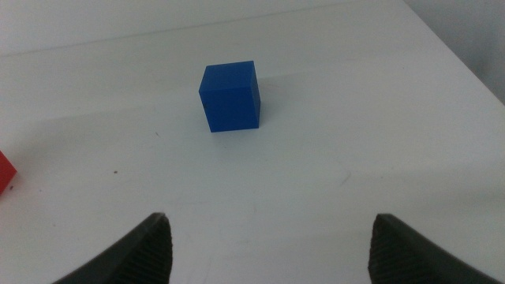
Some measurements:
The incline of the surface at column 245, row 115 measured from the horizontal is 87 deg.
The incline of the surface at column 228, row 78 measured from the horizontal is 1 deg.
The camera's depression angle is 38 deg.
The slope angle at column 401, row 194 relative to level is 0 deg.
